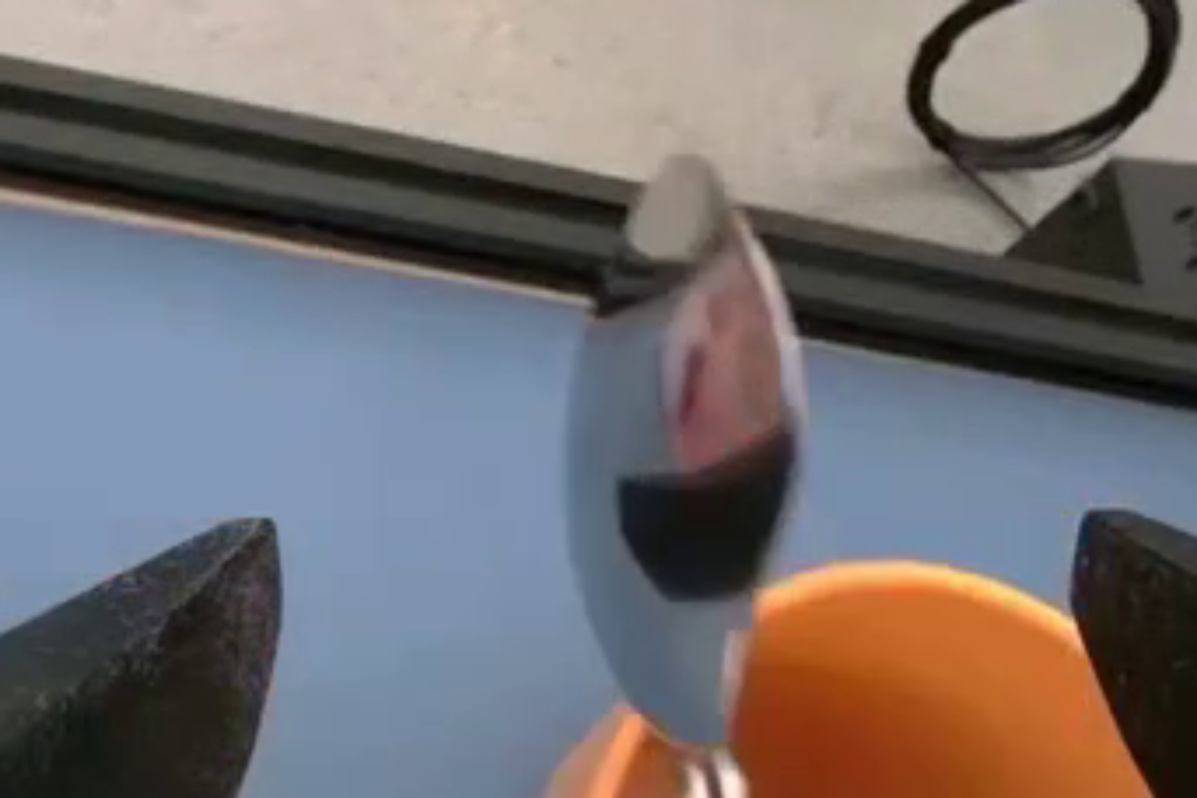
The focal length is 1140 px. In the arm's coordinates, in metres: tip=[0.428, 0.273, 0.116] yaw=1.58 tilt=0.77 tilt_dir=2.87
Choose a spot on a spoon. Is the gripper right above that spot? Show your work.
Spoon: pixel (722, 453)
Spot straight below the gripper: (671, 568)
Gap right in the image ≈ -0.005 m, after correcting for the viewing angle (in raw pixels, the point is right of the landing spot)
Gap up in the image ≈ 0.003 m
Image right, in the arm's axes = (cos(yaw), sin(yaw)) = (cos(1.58), sin(1.58)) = (-0.009, 1.000)
Image up, in the arm's axes = (-sin(yaw), cos(yaw)) = (-1.000, -0.009)
Move = gap right × image right + gap up × image up = -0.005 × (-0.009, 1.000) + 0.003 × (-1.000, -0.009) = (-0.003, -0.005) m
Goal = tip + move = (0.428, 0.273) + (-0.003, -0.005) = (0.425, 0.268) m
Length of the move = √((-0.003)² + (-0.005)²) = 0.006 m
Lined up (within 0.02 m)? 0.006 < 0.02, so yes
